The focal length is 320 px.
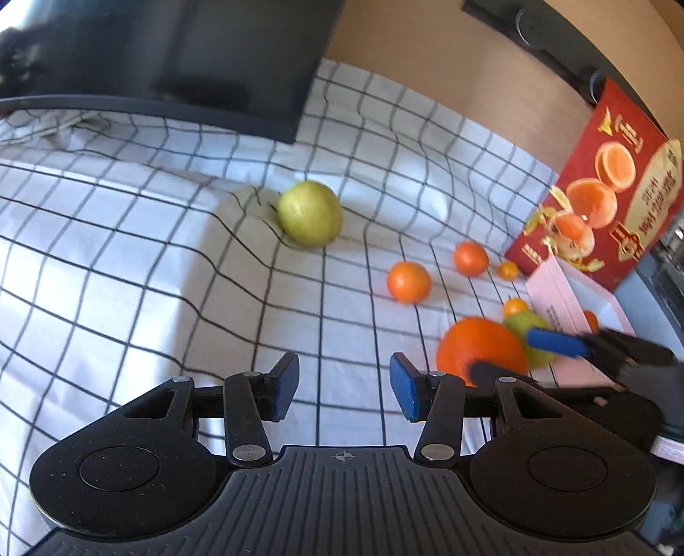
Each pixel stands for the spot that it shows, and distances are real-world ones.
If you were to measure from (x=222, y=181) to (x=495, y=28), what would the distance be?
401 mm

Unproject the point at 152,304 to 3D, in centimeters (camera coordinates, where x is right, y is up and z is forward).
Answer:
(-12.3, -1.5, 18.1)

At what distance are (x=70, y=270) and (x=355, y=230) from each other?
0.969 ft

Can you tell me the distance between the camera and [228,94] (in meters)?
0.239

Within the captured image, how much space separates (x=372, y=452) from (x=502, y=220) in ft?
1.637

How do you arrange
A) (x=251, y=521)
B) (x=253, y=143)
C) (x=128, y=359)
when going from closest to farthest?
1. (x=251, y=521)
2. (x=128, y=359)
3. (x=253, y=143)

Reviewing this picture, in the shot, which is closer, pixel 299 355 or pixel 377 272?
pixel 299 355

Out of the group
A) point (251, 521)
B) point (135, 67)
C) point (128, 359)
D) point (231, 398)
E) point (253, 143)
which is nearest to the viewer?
point (251, 521)

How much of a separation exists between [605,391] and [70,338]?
0.328 meters

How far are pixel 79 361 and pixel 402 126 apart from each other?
44.3 cm

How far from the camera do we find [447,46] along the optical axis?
1.046 ft

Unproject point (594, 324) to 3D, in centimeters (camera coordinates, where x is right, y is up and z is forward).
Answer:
(35.1, -6.0, 33.9)

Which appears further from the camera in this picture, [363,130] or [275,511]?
[363,130]

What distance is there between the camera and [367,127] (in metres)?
0.355

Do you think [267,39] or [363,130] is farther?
[363,130]

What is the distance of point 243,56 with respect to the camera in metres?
0.219

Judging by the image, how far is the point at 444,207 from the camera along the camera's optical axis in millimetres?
395

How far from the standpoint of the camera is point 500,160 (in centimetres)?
42.1

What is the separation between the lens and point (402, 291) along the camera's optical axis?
29.6 cm

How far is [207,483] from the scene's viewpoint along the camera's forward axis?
4.8cm

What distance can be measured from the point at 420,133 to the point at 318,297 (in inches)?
11.25

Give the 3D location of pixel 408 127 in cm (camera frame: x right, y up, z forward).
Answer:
(9.1, 21.4, 40.0)

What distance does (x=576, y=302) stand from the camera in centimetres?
32.4
